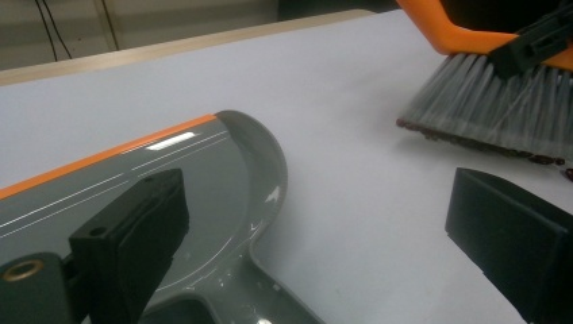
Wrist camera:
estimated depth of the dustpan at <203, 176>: 20.4 cm
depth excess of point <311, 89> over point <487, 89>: 10.2 cm
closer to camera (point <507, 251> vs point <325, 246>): point <507, 251>
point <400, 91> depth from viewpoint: 33.2 cm
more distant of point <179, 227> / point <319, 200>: point <319, 200>
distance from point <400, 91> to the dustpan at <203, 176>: 24.4 cm
